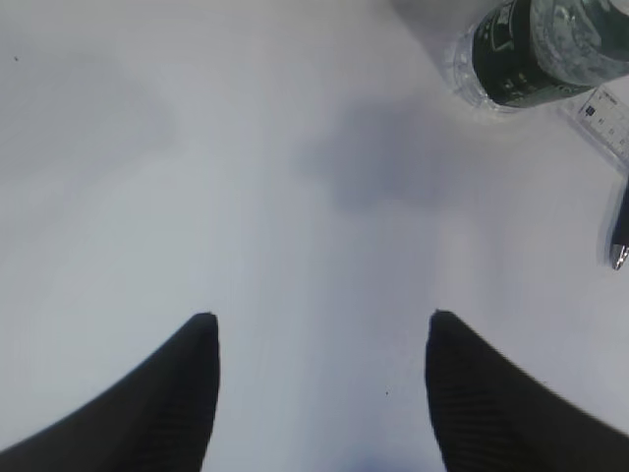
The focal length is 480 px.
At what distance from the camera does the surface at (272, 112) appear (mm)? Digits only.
281
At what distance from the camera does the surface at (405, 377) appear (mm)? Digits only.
301
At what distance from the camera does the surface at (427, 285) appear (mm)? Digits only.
301
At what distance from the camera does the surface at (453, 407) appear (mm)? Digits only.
101
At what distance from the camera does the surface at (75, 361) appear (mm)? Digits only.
267
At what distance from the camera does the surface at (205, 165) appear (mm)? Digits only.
276
